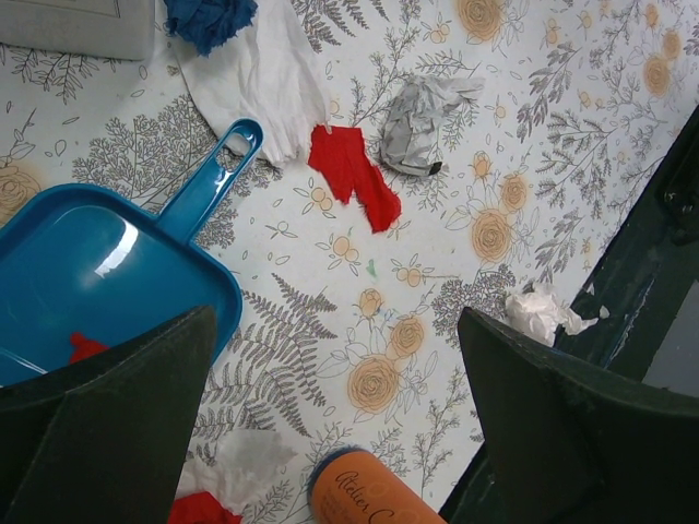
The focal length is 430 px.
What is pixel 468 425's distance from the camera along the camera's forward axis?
33.2cm

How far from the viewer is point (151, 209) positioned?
23.7cm

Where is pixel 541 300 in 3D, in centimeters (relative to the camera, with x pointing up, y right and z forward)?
(-2.7, 15.6, 33.2)

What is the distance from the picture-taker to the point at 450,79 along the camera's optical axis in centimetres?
30.8

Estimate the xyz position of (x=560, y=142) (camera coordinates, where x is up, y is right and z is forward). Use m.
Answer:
(0.105, 0.188, 0.363)

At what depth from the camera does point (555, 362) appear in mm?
94

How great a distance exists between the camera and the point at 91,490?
0.254ft

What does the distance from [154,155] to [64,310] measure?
0.095 metres

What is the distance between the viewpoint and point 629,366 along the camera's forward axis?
1.341 ft

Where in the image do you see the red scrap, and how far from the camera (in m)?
(352, 175), 0.283 m

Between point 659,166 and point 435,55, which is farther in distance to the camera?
point 659,166

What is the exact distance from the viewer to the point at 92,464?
3.06 inches

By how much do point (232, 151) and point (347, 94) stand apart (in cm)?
8.8

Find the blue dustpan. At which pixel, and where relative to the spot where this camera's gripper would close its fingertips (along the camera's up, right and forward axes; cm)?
(98, 273), offset (1.4, -12.7, 7.6)

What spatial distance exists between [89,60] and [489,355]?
0.242m

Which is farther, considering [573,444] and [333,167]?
[333,167]

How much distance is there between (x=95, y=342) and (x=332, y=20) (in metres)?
0.241

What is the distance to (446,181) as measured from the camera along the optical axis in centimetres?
31.6

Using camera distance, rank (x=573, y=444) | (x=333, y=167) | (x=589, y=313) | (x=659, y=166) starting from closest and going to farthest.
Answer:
(x=573, y=444) < (x=333, y=167) < (x=589, y=313) < (x=659, y=166)
